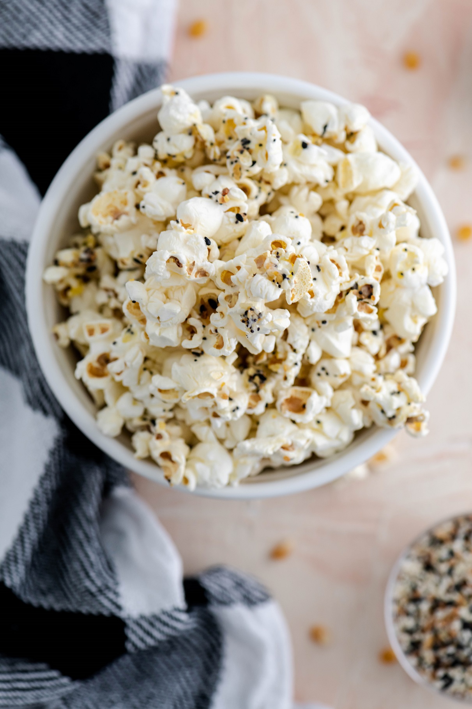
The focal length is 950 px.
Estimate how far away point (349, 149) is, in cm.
34.5
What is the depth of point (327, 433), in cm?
34.9
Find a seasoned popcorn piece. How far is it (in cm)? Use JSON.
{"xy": [205, 386], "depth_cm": 31.8}
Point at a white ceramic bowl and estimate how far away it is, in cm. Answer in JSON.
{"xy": [65, 224], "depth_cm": 37.0}
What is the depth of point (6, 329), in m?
0.44
